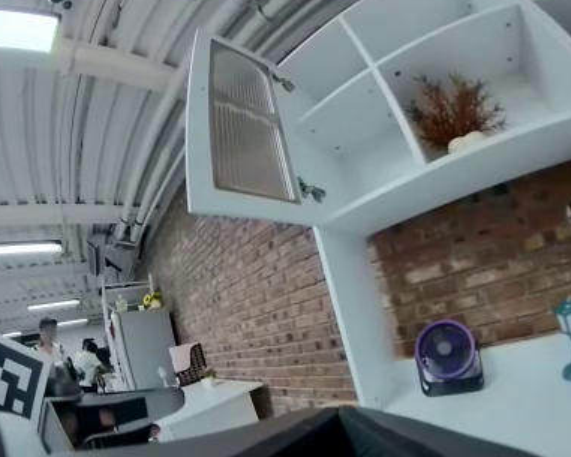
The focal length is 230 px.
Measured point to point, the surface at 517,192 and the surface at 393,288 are 490 millimeters apart.
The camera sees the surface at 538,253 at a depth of 380 millimeters.
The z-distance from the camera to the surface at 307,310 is 941 millimeters.
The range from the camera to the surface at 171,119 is 1889 millimeters.
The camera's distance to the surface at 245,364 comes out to 1271 millimeters.
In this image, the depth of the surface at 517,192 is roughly 448 millimeters.
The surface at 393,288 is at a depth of 677 millimeters.
